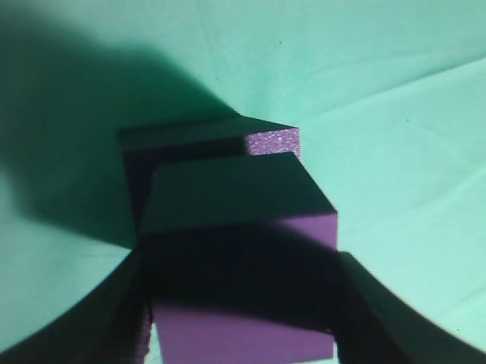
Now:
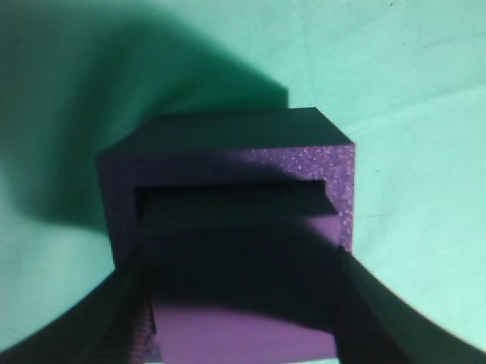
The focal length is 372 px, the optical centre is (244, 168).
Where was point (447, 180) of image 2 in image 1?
[343, 178]
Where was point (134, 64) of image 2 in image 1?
[63, 98]
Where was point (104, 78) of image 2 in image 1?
[34, 111]
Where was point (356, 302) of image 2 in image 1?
on the gripper
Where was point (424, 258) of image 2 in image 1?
hidden
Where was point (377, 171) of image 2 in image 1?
hidden
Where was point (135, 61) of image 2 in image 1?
[63, 95]
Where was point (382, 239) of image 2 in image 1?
hidden
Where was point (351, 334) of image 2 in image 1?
on the gripper
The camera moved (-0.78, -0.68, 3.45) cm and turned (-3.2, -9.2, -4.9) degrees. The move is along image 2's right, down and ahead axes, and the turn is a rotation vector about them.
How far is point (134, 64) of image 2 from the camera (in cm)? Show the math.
In image 1: (63, 98)
Lens distortion: small
With the camera's turn undone = (63, 98) rotated by (3.2, 9.2, 4.9) degrees = (137, 69)
Disparity in y = 69 - 64 = 5 px, too small to triangulate
Depth ≈ 19.3 cm
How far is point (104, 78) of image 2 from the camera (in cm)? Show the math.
In image 1: (34, 111)
Lens distortion: small
With the camera's turn undone = (34, 111) rotated by (3.2, 9.2, 4.9) degrees = (111, 80)
Disparity in x = 111 - 104 = 7 px, too small to triangulate
Depth ≈ 19.2 cm
